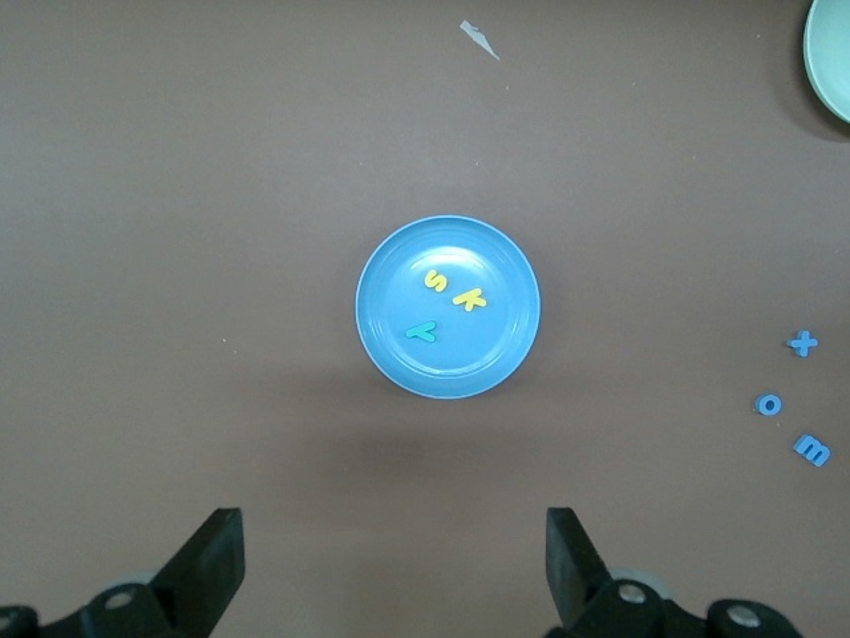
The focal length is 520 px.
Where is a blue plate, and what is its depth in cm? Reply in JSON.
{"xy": [446, 306], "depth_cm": 56.9}
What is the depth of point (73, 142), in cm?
55.5
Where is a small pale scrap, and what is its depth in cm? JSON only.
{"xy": [468, 27], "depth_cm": 54.0}
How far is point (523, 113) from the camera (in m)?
0.55
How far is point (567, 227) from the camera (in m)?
0.57
